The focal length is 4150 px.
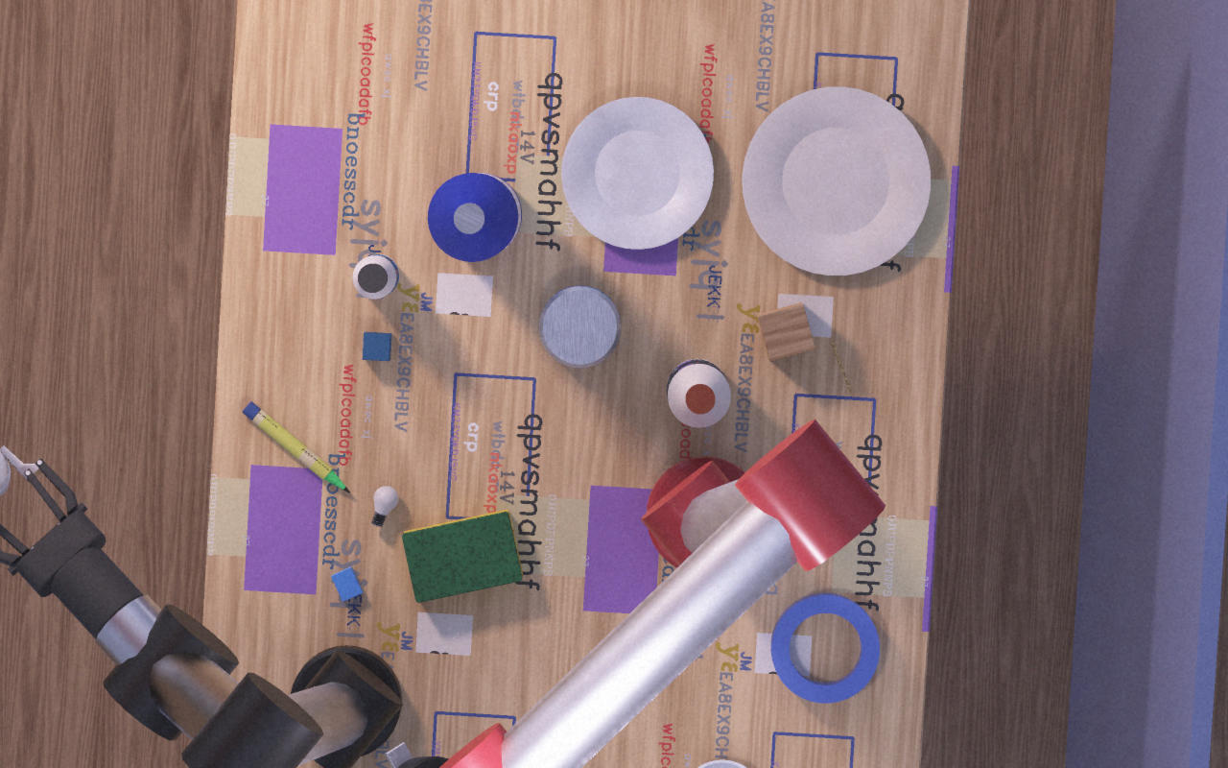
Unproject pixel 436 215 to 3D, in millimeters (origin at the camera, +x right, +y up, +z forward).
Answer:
(-174, 166, 4083)

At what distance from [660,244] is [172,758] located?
1.310m

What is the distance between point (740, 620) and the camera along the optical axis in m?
4.356

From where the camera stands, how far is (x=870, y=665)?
14.221ft

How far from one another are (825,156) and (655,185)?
180 mm

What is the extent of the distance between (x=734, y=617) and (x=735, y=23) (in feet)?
2.676

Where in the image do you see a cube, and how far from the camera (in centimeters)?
(377, 346), 431.4 centimeters

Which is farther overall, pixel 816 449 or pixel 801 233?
pixel 801 233

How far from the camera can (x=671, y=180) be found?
4.328m

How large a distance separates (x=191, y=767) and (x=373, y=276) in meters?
0.691

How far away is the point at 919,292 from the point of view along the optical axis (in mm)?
4338

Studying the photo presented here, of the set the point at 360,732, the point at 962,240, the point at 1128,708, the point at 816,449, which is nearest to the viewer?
the point at 816,449

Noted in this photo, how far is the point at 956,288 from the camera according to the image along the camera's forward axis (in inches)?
207.14

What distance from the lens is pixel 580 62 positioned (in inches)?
170.33

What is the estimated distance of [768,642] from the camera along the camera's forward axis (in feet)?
14.297

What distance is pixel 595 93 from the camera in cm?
432.8

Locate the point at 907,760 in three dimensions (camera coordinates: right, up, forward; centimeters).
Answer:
(30.8, -39.6, 436.4)

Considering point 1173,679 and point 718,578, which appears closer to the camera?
point 718,578
